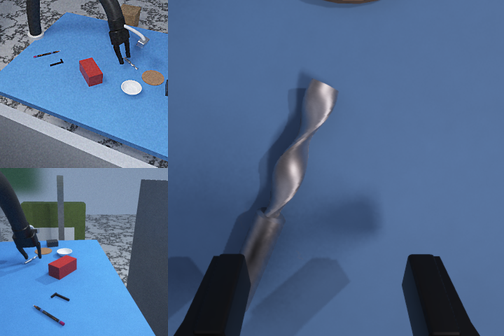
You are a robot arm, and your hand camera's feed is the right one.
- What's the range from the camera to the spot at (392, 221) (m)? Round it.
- Looks like 0.14 meters.
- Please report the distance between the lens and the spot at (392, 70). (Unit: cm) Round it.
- Somewhere near 13 centimeters.
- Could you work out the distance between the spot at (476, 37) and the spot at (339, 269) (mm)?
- approx 113 millimeters
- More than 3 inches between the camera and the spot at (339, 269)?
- Yep.
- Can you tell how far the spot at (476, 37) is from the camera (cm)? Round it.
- The camera is 13 centimeters from the spot at (476, 37).
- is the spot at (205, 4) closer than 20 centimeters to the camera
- Yep.
